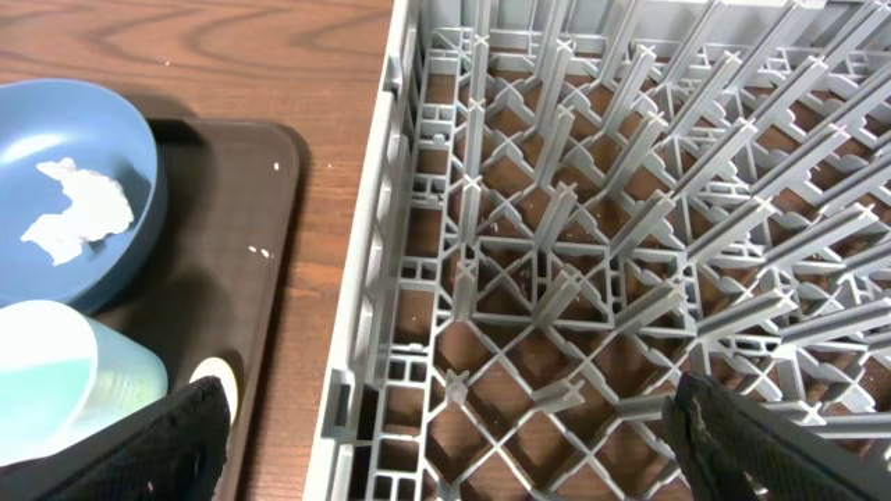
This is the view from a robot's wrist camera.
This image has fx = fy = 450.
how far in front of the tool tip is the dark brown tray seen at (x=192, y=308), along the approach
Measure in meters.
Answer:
0.196
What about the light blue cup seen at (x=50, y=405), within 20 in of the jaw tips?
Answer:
Yes.
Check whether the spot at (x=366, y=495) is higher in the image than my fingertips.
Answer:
No.
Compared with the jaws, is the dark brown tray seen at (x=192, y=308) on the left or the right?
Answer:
left
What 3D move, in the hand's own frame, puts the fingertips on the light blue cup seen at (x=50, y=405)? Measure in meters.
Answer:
left: 0.227, down: 0.120, forward: 0.125
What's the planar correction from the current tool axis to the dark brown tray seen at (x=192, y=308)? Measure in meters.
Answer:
left: 0.175, down: 0.098
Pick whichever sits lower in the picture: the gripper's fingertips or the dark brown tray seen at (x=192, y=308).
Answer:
The gripper's fingertips.
